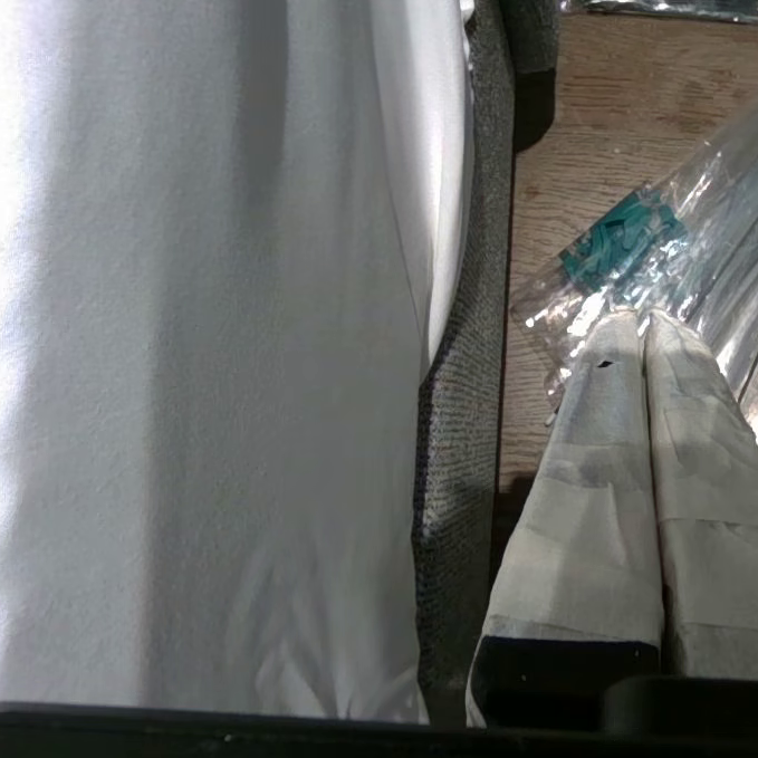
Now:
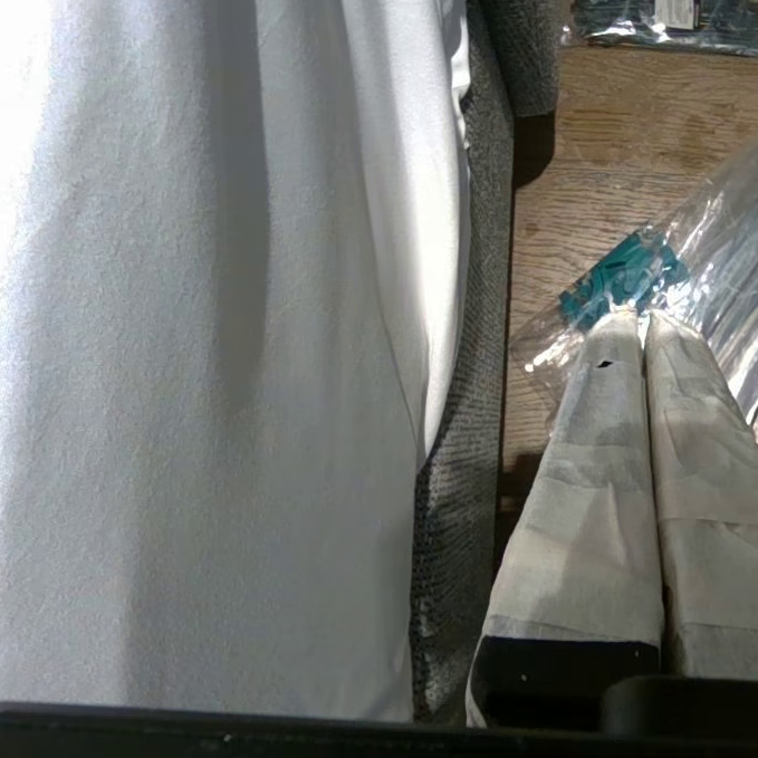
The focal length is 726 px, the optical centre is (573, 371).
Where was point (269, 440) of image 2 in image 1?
[286, 252]
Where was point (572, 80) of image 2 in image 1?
[571, 47]
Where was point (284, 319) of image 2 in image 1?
[301, 140]
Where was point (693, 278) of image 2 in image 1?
[691, 235]
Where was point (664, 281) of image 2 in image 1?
[663, 239]
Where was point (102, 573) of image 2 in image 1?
[131, 307]
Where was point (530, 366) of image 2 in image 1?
[530, 321]
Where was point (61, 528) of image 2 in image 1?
[95, 250]
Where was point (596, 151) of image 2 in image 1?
[596, 116]
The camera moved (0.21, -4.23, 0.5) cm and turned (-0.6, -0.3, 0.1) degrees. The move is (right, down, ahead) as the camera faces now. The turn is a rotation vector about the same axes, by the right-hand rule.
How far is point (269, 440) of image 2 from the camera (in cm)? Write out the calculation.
Same point in image 1: (286, 252)
Lens distortion: small
Without the rotation = (286, 252) rotated by (0.6, 0.3, -0.1) degrees = (290, 245)
Parallax in y = 245 - 440 = -195 px
Pixels from centre = 245 - 371 = -126 px
Depth = (focal length × move down - pixels from centre × move ahead) / parallax = (726 × (-4.23) - (-126) × 0.5) / (-195) = (-3070.98 - (-63)) / (-195) = -3007.98 / (-195) = 15.4 cm
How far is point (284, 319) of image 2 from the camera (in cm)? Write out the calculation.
Same point in image 1: (301, 140)
Lens distortion: small
Without the rotation = (301, 140) rotated by (0.6, 0.3, -0.1) degrees = (304, 133)
Parallax in y = 133 - 319 = -186 px
Pixels from centre = 133 - 371 = -238 px
Depth = (focal length × move down - pixels from centre × move ahead) / parallax = (726 × (-4.23) - (-238) × 0.5) / (-186) = (-3070.98 - (-119)) / (-186) = -2951.98 / (-186) = 15.9 cm
